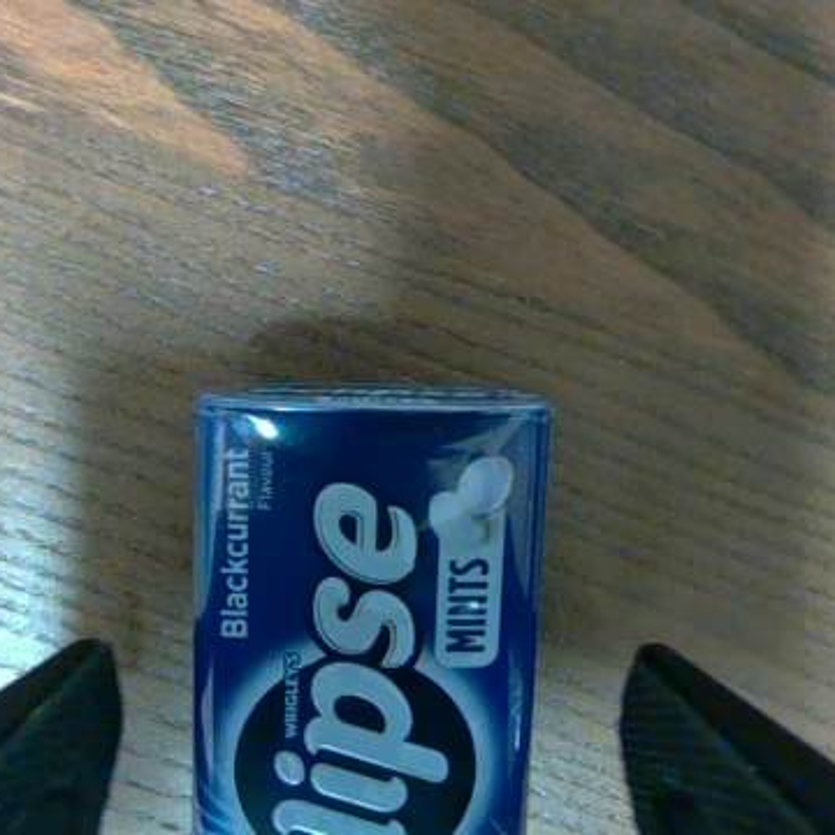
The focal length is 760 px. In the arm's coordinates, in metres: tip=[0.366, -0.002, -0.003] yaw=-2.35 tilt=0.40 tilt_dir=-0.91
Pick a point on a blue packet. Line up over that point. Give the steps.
Blue packet: at (367, 485)
Spot straight below the gripper: (357, 684)
Error right in the picture ≈ 0.000 m
Error up in the picture ≈ 0.028 m
Picture right, in the arm's axes = (cos(yaw), sin(yaw)) = (cos(-2.35), sin(-2.35)) = (-0.703, -0.711)
Picture up, in the arm's axes = (-sin(yaw), cos(yaw)) = (0.711, -0.703)
Move = error right × picture right + error up × picture up = 0.000 × (-0.703, -0.711) + 0.028 × (0.711, -0.703) = (0.020, -0.020) m
New position = tip + move = (0.366, -0.002) + (0.020, -0.020) = (0.386, -0.022) m
Length of the move = √(0.020² + (-0.020)²) = 0.028 m
Lined up before the move (within 0.02 m)? 0.028 ≥ 0.02, so no
